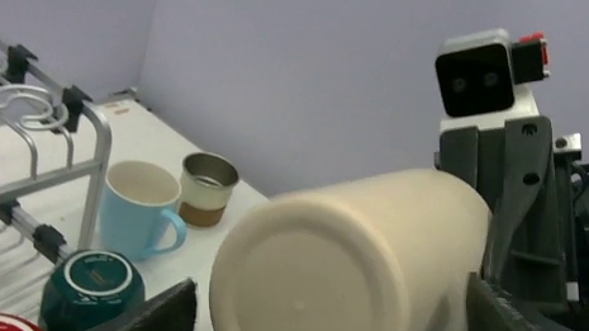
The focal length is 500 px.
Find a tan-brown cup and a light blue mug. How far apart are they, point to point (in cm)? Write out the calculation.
Tan-brown cup: pixel (210, 176), depth ≈ 71.2 cm
Light blue mug: pixel (139, 208), depth ≈ 54.1 cm
Gap in the image plane ≈ 6.2 cm
Depth gap = 71.2 - 54.1 = 17.1 cm
Distance = √(gap in the image plane² + depth gap²) = √(6.2² + 17.1²) = 18.2 cm
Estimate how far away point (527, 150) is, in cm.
24.6
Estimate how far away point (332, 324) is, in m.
0.145
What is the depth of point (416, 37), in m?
0.696
